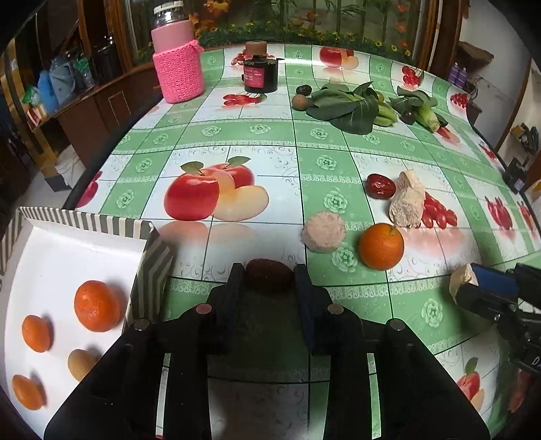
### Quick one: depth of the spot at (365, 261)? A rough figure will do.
12cm

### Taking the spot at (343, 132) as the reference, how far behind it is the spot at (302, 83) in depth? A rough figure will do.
11cm

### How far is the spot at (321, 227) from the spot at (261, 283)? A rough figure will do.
5cm

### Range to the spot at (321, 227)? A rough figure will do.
13cm

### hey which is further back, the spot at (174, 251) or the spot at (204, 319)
the spot at (174, 251)

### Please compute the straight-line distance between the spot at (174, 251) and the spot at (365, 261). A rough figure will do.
13cm

